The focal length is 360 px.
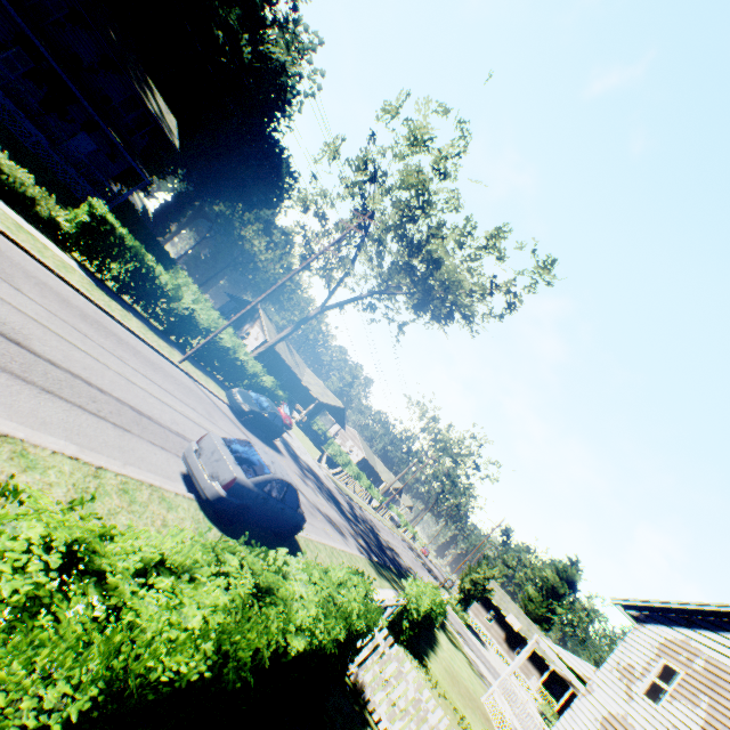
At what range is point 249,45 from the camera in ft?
139

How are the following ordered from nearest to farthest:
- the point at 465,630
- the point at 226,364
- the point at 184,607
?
the point at 184,607
the point at 226,364
the point at 465,630

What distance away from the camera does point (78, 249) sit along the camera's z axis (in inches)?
579

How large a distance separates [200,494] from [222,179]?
59647 mm

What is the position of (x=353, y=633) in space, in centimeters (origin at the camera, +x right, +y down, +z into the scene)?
(-19, 419, 570)

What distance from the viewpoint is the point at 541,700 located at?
42375 mm

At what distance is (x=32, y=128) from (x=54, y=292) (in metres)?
19.6

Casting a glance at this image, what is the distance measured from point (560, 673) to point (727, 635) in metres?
42.3

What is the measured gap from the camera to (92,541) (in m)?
2.48

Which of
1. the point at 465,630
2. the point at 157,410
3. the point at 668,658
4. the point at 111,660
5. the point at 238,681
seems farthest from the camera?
the point at 465,630

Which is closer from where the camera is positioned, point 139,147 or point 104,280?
point 104,280

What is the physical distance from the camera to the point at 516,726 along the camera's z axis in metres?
16.0

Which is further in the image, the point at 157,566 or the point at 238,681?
the point at 238,681

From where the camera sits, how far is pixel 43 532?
208 centimetres

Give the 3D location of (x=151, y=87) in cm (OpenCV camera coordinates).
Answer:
(-1775, -2305, 3030)

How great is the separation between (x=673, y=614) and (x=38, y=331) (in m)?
23.3

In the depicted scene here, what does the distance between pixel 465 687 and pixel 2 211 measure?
89.6 feet

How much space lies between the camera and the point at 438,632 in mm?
23266

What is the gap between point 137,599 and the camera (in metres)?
2.42

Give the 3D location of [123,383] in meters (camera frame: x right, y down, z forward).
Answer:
(-6.46, 0.50, 9.78)

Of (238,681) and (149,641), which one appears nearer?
(149,641)

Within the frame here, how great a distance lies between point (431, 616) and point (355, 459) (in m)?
58.4

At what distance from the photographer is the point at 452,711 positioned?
1321cm
